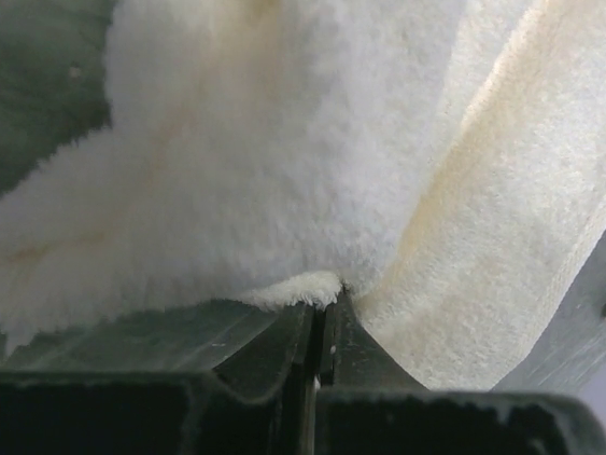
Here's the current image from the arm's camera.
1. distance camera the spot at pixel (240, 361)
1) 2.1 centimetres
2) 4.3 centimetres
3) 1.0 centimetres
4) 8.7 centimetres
4
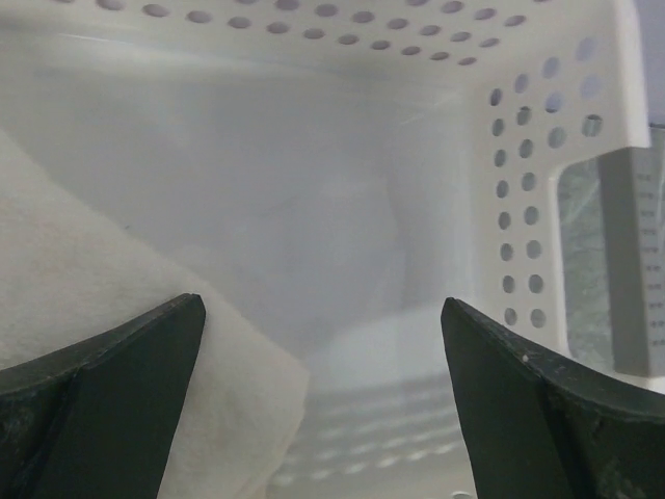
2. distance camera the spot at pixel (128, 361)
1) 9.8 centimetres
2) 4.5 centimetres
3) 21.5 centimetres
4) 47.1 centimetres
1
